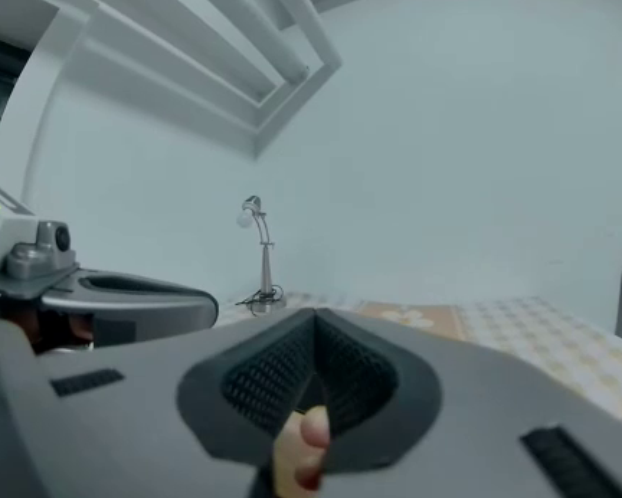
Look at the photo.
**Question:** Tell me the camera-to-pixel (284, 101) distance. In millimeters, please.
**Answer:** The camera sees pixel (284, 101) at a depth of 995 mm.

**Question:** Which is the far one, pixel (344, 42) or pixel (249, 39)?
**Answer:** Depth comparison of pixel (344, 42) and pixel (249, 39): the farther is pixel (344, 42).

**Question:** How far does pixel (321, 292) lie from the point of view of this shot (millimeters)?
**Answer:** The distance from the camera to pixel (321, 292) is 943 mm.

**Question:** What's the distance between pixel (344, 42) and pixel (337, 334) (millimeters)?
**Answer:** As the crow flies, pixel (344, 42) to pixel (337, 334) is 1337 mm.

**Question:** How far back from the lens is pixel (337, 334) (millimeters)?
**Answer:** The range from the camera to pixel (337, 334) is 91 mm.

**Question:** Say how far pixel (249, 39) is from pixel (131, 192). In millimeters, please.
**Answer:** The actual distance between pixel (249, 39) and pixel (131, 192) is close to 816 mm.

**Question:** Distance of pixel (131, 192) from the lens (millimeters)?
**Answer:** The camera sees pixel (131, 192) at a depth of 599 mm.

